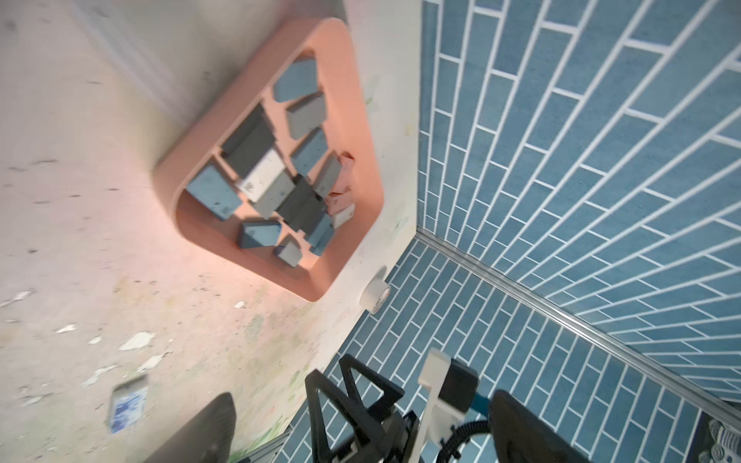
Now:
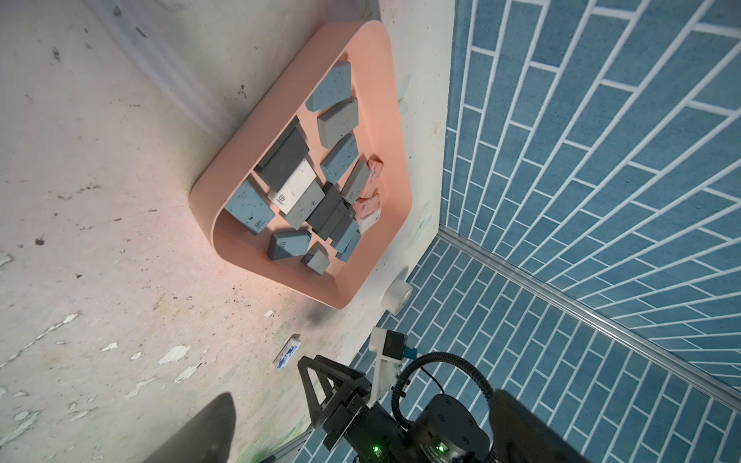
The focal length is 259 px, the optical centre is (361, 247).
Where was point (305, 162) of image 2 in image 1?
[272, 152]
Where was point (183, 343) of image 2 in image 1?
[147, 330]
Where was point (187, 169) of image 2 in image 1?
[150, 150]
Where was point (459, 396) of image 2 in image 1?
hidden
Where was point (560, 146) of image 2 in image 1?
[522, 149]
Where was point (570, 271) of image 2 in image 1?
[537, 269]
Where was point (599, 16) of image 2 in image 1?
[547, 30]
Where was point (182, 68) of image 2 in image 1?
[143, 50]
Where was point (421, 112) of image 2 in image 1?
[393, 112]
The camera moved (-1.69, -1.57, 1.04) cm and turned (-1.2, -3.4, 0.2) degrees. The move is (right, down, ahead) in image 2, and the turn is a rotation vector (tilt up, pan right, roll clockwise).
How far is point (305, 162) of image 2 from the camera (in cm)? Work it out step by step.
Same point in image 1: (272, 152)
Lens distortion: small
Corrected for the turn = (272, 152) rotated by (1.2, 3.4, -0.2) degrees = (288, 148)
Shift in x = 288 − 305 = -17 px
Pixels from centre = 288 − 361 = -73 px
Depth = (focal length × move right − pixels from centre × move ahead) / shift = (259 × (-1.69) − (-73) × 1.04) / (-17) = (-437.71 − (-75.92)) / (-17) = -361.79 / (-17) = 21.3 cm
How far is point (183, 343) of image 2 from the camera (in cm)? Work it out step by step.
Same point in image 1: (147, 330)
Lens distortion: small, but non-square pixels can throw off triangulation
Depth ≈ 23.2 cm
